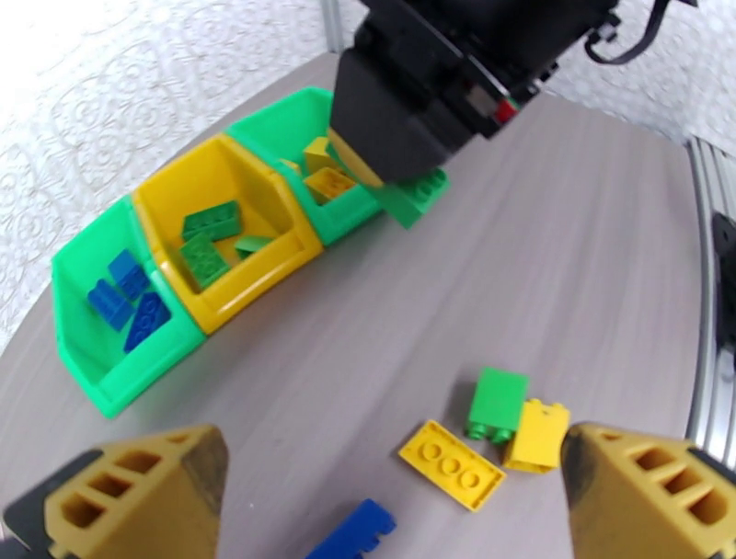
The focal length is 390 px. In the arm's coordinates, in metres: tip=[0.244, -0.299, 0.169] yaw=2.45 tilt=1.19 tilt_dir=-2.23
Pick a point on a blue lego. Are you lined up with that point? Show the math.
Blue lego: at (356, 536)
Where the gripper would land if it went straight down: (408, 505)
Offset right in the image ≈ -0.029 m
Offset up in the image ≈ -0.023 m
Image right, in the arm's axes = (cos(yaw), sin(yaw)) = (cos(2.45), sin(2.45)) = (-0.770, 0.638)
Image up, in the arm's axes = (-sin(yaw), cos(yaw)) = (-0.638, -0.770)
Move = offset right * image right + offset up * image up = -0.029 * (-0.770, 0.638) + (-0.023) * (-0.638, -0.770) = (0.037, -0.001) m
Goal = tip + move = (0.244, -0.299) + (0.037, -0.001) = (0.281, -0.300) m
Length of the move = sqrt(0.037^2 + (-0.001)^2) = 0.037 m
Lined up (within 0.02 m)? 0.037 >= 0.02, so no
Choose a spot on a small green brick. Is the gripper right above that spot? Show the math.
Small green brick: at (201, 255)
Where the gripper would land if it went straight down: (408, 505)
Offset right in the image ≈ -0.181 m
Offset up in the image ≈ 0.198 m
Image right, in the arm's axes = (cos(yaw), sin(yaw)) = (cos(2.45), sin(2.45)) = (-0.770, 0.638)
Image up, in the arm's axes = (-sin(yaw), cos(yaw)) = (-0.638, -0.770)
Move = offset right * image right + offset up * image up = -0.181 * (-0.770, 0.638) + 0.198 * (-0.638, -0.770) = (0.013, -0.268) m
Goal = tip + move = (0.244, -0.299) + (0.013, -0.268) = (0.257, -0.567) m
Length of the move = sqrt(0.013^2 + (-0.268)^2) = 0.268 m
Lined up (within 0.02 m)? 0.268 >= 0.02, so no
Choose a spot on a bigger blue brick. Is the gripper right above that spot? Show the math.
Bigger blue brick: at (152, 313)
Where the gripper would land if it went straight down: (408, 505)
Offset right in the image ≈ -0.221 m
Offset up in the image ≈ 0.139 m
Image right, in the arm's axes = (cos(yaw), sin(yaw)) = (cos(2.45), sin(2.45)) = (-0.770, 0.638)
Image up, in the arm's axes = (-sin(yaw), cos(yaw)) = (-0.638, -0.770)
Move = offset right * image right + offset up * image up = -0.221 * (-0.770, 0.638) + 0.139 * (-0.638, -0.770) = (0.081, -0.248) m
Goal = tip + move = (0.244, -0.299) + (0.081, -0.248) = (0.325, -0.547) m
Length of the move = sqrt(0.081^2 + (-0.248)^2) = 0.261 m
Lined up (within 0.02 m)? 0.261 >= 0.02, so no
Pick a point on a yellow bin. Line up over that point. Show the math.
Yellow bin: at (215, 173)
Where the gripper would land if it went straight down: (408, 505)
Offset right in the image ≈ -0.193 m
Offset up in the image ≈ 0.300 m
Image right, in the arm's axes = (cos(yaw), sin(yaw)) = (cos(2.45), sin(2.45)) = (-0.770, 0.638)
Image up, in the arm's axes = (-sin(yaw), cos(yaw)) = (-0.638, -0.770)
Move = offset right * image right + offset up * image up = -0.193 * (-0.770, 0.638) + 0.300 * (-0.638, -0.770) = (-0.043, -0.354) m
Goal = tip + move = (0.244, -0.299) + (-0.043, -0.354) = (0.201, -0.653) m
Length of the move = sqrt((-0.043)^2 + (-0.354)^2) = 0.357 m
Lined up before the move (within 0.02 m)? 0.357 >= 0.02, so no
